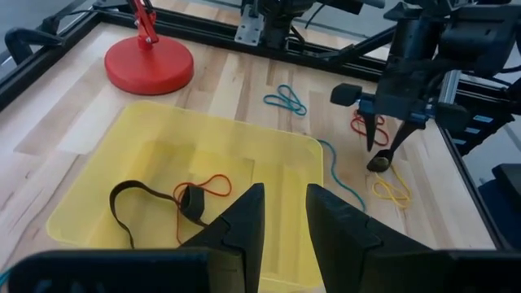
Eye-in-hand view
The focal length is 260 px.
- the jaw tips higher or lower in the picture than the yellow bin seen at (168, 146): lower
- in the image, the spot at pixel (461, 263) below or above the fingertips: below
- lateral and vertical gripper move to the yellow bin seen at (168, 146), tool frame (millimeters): left by 145, down by 69
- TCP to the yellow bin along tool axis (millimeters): 258
